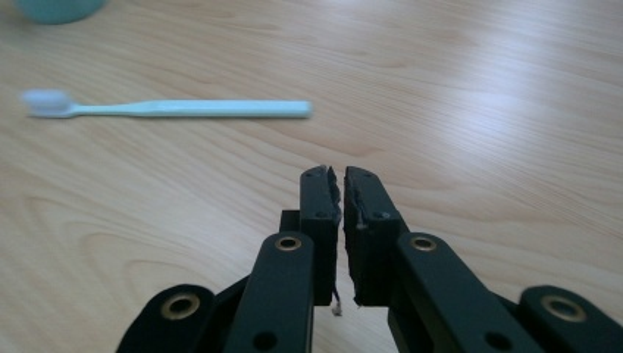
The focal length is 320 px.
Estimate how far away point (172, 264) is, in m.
0.154
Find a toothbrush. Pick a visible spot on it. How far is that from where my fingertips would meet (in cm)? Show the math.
Where the fingertips would meet: at (335, 200), depth ≈ 11.2 cm
Toothbrush: at (50, 103), depth ≈ 20.7 cm
Forward = object depth − fingertip depth = 20.7 − 11.2 = 9.5 cm
Right of the fingertips ≈ -17.9 cm
Down from the fingertips ≈ -5.6 cm
Straight-line distance = √(forward² + right² + down²) = √(9.5² + (-17.9)² + (-5.6)²) = 21.0 cm
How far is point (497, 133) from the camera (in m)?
0.213
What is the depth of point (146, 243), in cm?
16.1
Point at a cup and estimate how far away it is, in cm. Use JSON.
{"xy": [53, 16], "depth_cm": 28.3}
